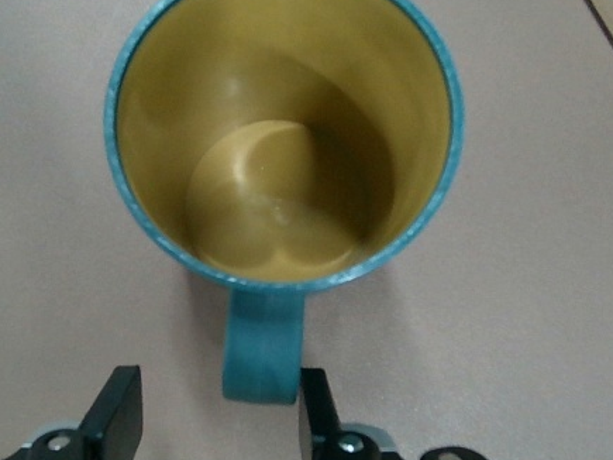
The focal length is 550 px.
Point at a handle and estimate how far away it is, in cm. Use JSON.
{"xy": [265, 325], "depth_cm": 14.3}
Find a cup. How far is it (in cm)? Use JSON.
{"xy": [283, 112], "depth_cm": 19.5}
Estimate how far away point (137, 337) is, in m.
0.207
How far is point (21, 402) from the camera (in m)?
0.202
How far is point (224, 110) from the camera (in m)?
0.181
